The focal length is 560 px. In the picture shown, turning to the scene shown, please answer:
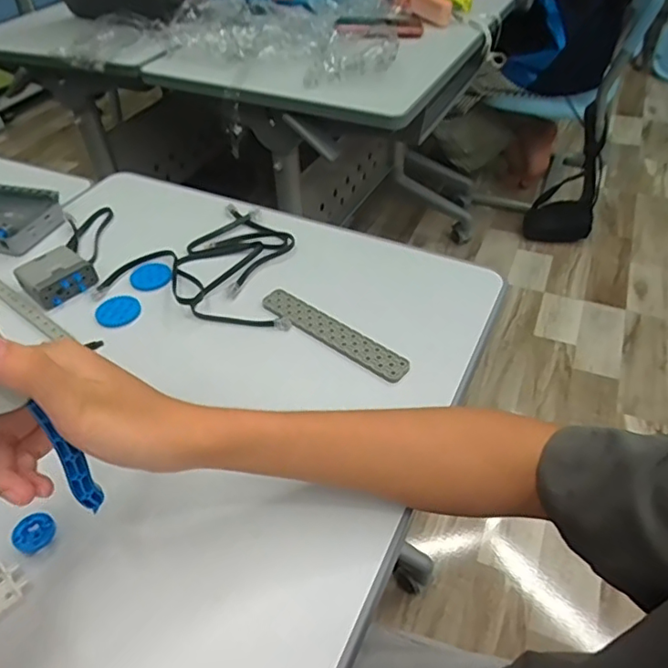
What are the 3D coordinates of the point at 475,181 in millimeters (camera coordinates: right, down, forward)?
(420, -452, 1660)

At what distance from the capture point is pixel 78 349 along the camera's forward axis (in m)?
0.294

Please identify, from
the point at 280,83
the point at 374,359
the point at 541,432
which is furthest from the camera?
the point at 280,83

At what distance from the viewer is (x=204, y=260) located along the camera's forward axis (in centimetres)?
55.7

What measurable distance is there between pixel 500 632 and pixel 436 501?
26.75 inches

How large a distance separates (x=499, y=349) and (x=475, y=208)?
1.797 ft

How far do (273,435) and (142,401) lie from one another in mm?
74

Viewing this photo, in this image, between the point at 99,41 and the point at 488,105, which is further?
the point at 488,105

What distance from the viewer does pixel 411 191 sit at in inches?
62.73

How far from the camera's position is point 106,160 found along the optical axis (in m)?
1.218

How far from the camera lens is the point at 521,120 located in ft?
5.182

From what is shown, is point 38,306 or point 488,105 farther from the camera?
point 488,105

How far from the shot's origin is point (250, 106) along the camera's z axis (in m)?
0.927

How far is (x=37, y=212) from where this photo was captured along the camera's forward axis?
59.0 cm

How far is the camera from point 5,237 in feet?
1.843

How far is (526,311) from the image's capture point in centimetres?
143.4

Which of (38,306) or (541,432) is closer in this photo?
(541,432)

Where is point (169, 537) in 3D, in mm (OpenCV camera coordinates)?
(-105, 130, 358)

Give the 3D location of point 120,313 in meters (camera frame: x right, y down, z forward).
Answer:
(-0.194, -0.019, 0.508)

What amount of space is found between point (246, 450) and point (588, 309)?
126.0cm

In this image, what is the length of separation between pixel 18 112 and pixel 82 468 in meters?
2.430

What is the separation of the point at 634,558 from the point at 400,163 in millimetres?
1386

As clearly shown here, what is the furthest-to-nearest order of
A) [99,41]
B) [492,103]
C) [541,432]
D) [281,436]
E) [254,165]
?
[492,103], [254,165], [99,41], [541,432], [281,436]
